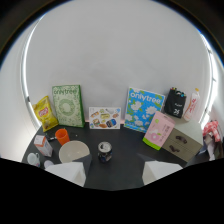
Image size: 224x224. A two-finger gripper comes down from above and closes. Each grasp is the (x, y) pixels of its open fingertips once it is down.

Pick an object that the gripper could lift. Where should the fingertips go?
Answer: [[95, 151], [114, 150]]

